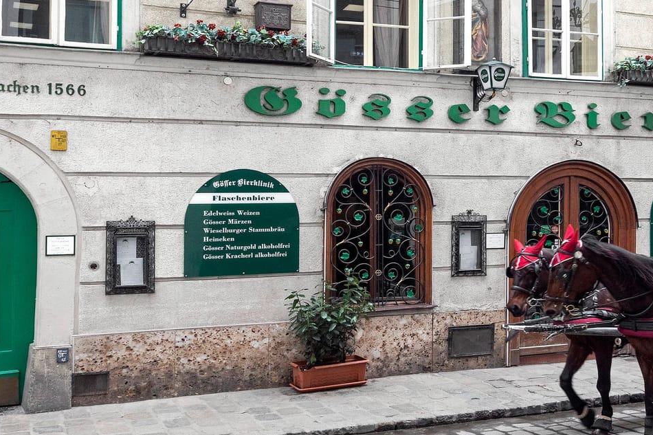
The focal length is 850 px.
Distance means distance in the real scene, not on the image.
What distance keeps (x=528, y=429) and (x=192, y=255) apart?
152 inches

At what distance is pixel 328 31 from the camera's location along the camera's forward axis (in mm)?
9762

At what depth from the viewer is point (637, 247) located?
11.3 meters

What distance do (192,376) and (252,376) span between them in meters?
0.67

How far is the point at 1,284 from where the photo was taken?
8832mm

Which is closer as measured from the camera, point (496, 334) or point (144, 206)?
point (144, 206)

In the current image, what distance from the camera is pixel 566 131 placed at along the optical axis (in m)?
10.9

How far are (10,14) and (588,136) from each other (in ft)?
23.5

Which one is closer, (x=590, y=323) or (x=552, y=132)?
(x=590, y=323)

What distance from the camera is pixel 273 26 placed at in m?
9.33

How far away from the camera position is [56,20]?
28.3ft

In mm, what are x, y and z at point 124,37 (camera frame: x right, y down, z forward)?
(-2104, -1881, 8819)

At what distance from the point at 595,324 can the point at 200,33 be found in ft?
15.9

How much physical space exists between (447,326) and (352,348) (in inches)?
56.6

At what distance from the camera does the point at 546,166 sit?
10.9 metres

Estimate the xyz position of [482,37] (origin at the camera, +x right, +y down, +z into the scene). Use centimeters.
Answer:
(196, -226, 1047)

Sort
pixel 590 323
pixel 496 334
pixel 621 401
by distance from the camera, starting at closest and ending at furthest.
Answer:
1. pixel 590 323
2. pixel 621 401
3. pixel 496 334

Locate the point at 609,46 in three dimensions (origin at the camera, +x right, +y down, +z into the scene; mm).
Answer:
(3833, -2316, 11212)

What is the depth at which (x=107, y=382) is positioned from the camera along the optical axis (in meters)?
8.89

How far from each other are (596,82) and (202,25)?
17.4 feet

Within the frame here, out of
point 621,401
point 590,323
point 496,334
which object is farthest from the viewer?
point 496,334

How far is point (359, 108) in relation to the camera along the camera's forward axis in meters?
9.84

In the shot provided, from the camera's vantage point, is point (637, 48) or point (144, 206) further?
point (637, 48)
